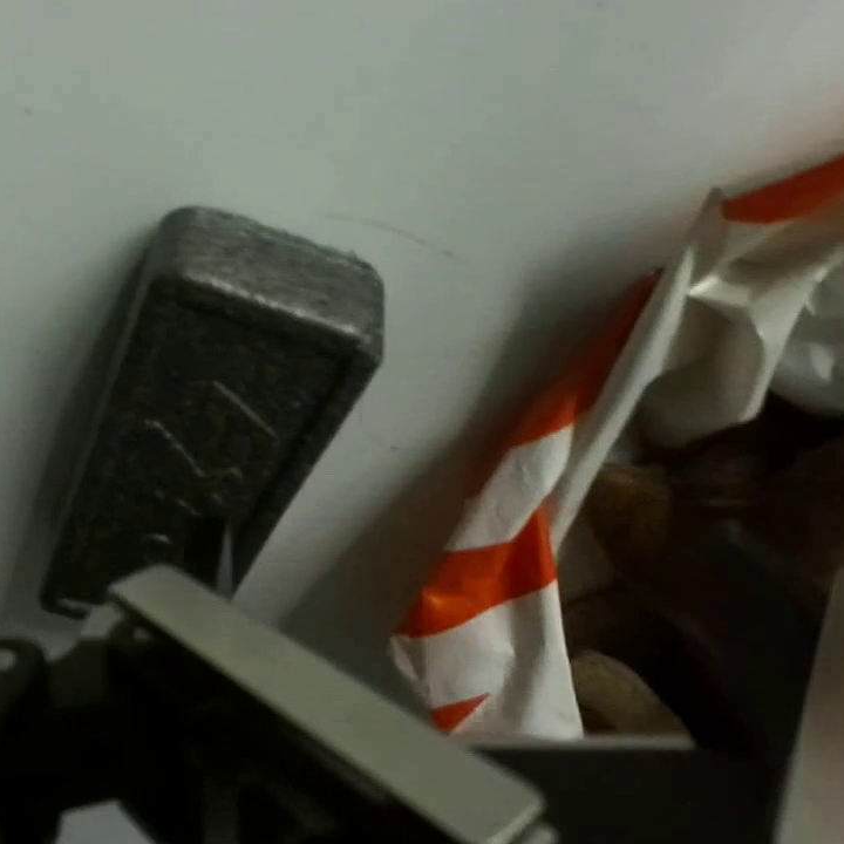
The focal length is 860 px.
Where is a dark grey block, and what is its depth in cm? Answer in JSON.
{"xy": [246, 359], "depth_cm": 18.0}
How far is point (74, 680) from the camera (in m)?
0.11
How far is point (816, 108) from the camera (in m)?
0.17
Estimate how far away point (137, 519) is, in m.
0.22
